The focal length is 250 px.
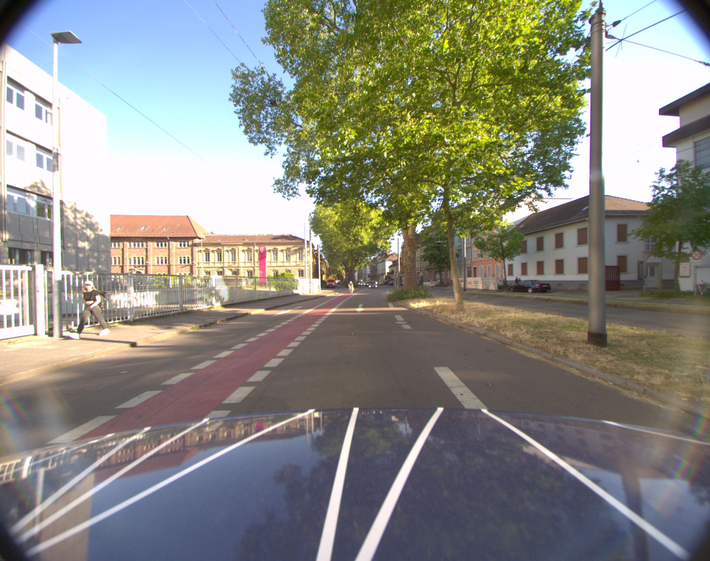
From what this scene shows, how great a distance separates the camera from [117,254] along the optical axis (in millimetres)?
51907

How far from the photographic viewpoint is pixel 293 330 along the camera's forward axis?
890 cm

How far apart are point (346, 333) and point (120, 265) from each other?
216ft

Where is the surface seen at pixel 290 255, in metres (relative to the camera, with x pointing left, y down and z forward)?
(16.47, -6.95, 61.94)

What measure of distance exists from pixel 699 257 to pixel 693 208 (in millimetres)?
3432

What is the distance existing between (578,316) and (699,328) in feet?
10.1

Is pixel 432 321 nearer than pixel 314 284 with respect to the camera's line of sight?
Yes

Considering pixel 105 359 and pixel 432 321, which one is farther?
pixel 432 321

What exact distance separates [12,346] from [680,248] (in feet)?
113

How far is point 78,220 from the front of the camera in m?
26.7

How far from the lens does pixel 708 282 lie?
1859 cm

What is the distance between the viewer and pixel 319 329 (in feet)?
28.8

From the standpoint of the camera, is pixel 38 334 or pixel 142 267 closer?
pixel 38 334

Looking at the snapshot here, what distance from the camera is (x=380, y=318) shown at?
1090 cm

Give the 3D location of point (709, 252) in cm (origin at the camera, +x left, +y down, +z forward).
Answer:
(-2622, -225, 1852)

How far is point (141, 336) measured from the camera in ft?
26.7

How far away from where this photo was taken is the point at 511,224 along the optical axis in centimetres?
3290

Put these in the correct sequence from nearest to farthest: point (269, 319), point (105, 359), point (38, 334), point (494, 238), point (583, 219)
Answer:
point (105, 359) < point (38, 334) < point (269, 319) < point (583, 219) < point (494, 238)

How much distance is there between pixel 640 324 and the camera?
887 cm

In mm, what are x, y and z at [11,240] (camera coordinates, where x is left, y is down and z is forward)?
(29222, -3592, 21118)

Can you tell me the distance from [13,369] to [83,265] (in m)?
31.9

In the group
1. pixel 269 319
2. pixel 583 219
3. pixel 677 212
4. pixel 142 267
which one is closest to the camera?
pixel 269 319

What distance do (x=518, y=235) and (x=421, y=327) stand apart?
31370mm
